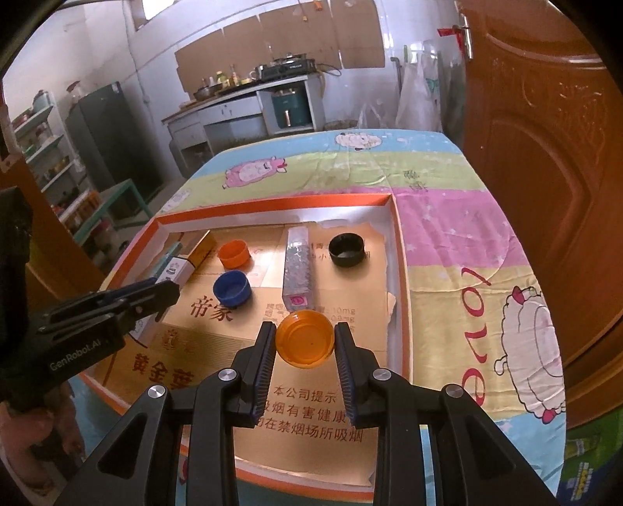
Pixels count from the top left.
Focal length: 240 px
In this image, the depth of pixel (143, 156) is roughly 2.02 metres.
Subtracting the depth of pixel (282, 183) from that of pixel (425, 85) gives 0.50 metres.
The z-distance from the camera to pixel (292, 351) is 0.12 metres.
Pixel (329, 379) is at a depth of 0.14 metres.
